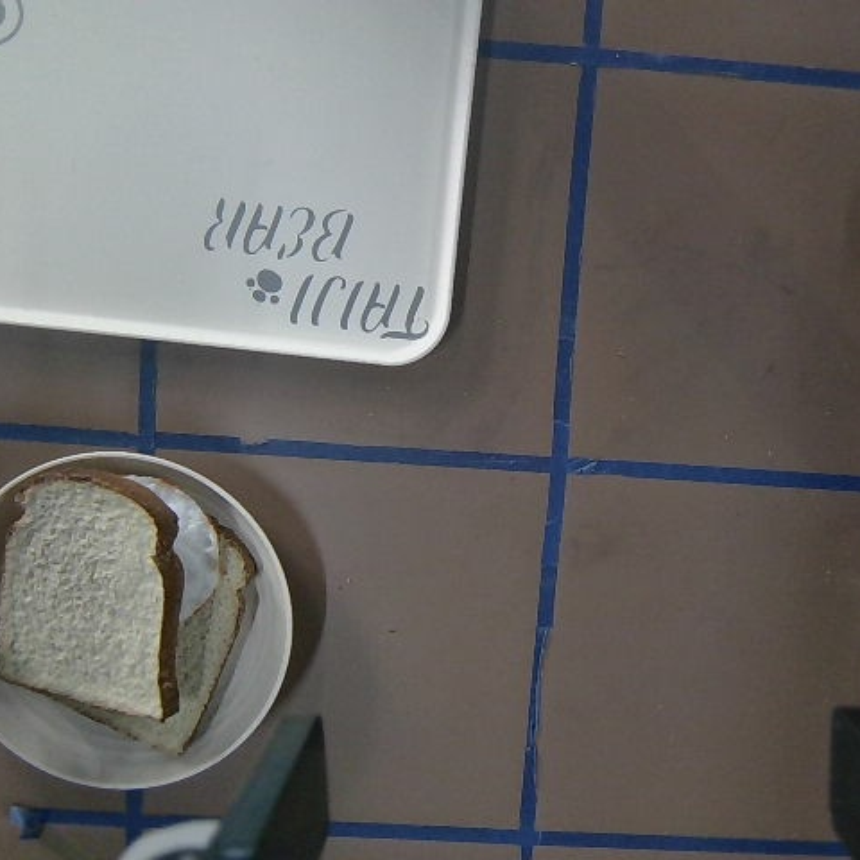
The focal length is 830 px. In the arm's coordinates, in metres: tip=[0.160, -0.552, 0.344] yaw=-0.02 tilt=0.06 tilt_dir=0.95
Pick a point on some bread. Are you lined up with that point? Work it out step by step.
Bread: at (90, 565)
Spot straight below the gripper: (512, 503)
Gap right in the image: about -0.238 m
Gap up in the image: about -0.026 m
Image right, in the arm's axes = (cos(yaw), sin(yaw)) = (cos(-0.02), sin(-0.02)) = (1.000, -0.020)
Image up, in the arm's axes = (-sin(yaw), cos(yaw)) = (0.020, 1.000)
Move = gap right * image right + gap up * image up = -0.238 * (1.000, -0.020) + (-0.026) * (0.020, 1.000) = (-0.239, -0.021) m
Target = tip + move = (0.160, -0.552) + (-0.239, -0.021) = (-0.079, -0.573) m
Length of the move = sqrt((-0.239)^2 + (-0.021)^2) = 0.240 m
Lined up (within 0.02 m)? 0.240 >= 0.02, so no
